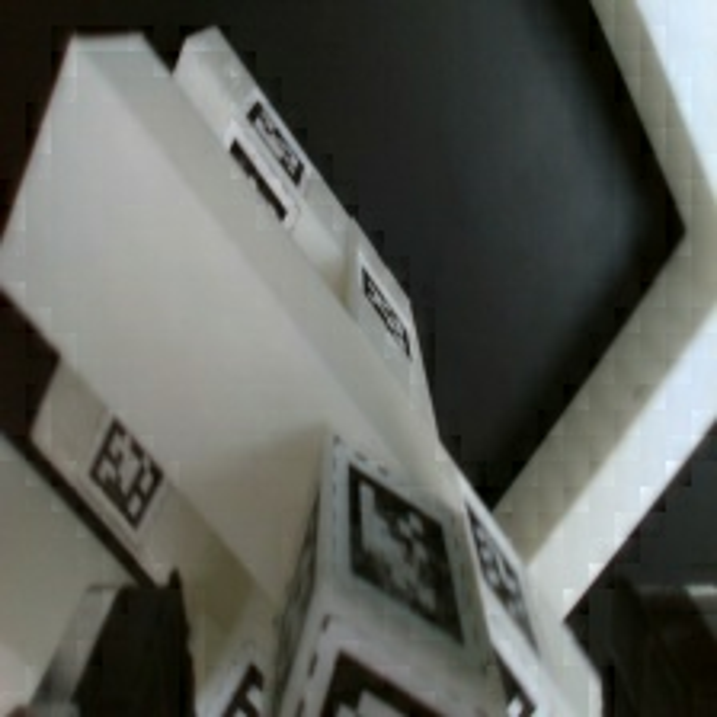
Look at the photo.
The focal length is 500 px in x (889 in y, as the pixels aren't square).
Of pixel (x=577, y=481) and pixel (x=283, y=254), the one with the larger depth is pixel (x=577, y=481).
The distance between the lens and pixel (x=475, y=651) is 0.074 m.
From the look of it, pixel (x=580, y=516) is 0.184 m from the camera.
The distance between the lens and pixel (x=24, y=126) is 0.182 m.
